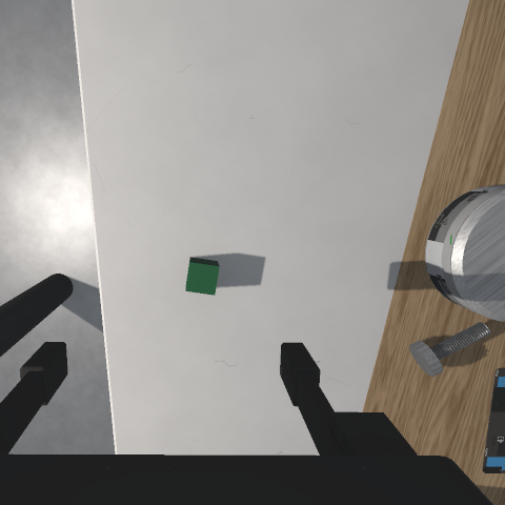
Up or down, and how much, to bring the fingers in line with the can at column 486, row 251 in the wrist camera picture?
Up: 3 centimeters.
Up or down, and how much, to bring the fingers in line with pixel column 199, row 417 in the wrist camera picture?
Down: 10 centimeters.
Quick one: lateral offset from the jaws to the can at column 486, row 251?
Right: 18 centimeters.
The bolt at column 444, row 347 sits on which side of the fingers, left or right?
Right.
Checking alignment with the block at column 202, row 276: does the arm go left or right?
Right.
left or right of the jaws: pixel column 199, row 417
Right.
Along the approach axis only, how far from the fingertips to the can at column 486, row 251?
7 centimeters.
